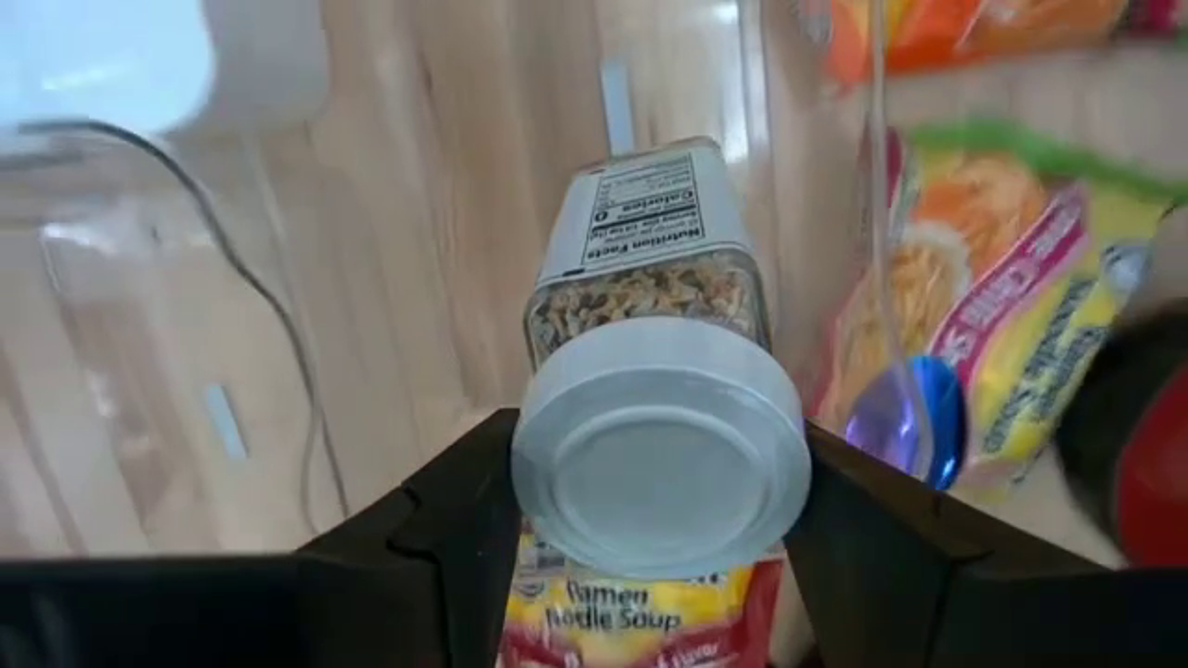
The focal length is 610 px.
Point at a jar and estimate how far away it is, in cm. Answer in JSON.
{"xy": [661, 466], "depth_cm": 8.4}
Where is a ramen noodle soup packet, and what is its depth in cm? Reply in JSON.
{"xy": [1025, 219], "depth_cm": 19.7}
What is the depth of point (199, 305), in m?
0.265
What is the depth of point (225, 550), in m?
0.302
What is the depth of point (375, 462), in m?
0.283
